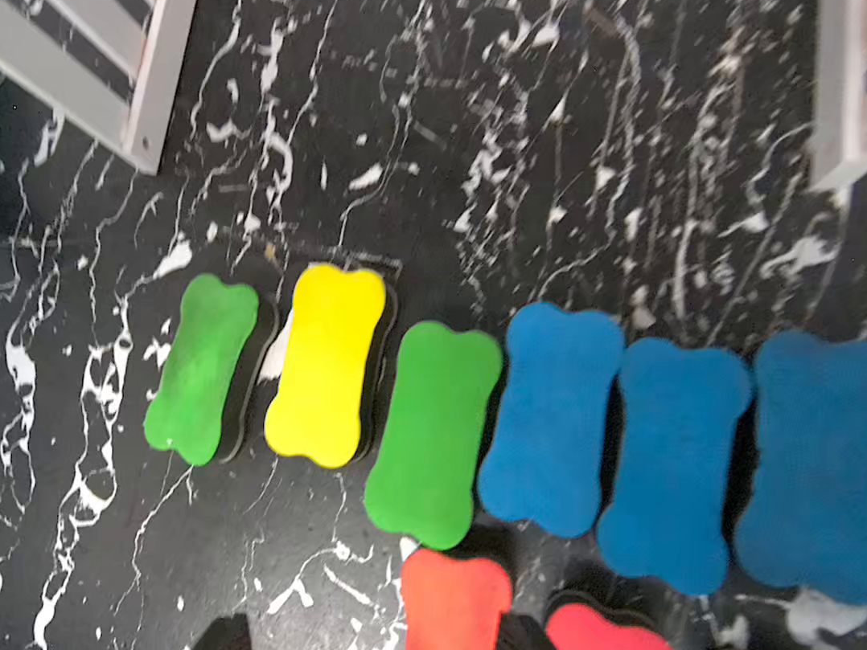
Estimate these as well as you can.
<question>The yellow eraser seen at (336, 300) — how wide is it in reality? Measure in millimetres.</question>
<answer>33 millimetres.</answer>
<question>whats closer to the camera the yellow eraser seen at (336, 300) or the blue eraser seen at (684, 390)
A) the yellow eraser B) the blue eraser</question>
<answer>B) the blue eraser</answer>
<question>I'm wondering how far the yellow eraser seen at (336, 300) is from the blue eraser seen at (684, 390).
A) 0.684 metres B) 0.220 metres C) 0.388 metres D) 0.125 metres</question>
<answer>D) 0.125 metres</answer>
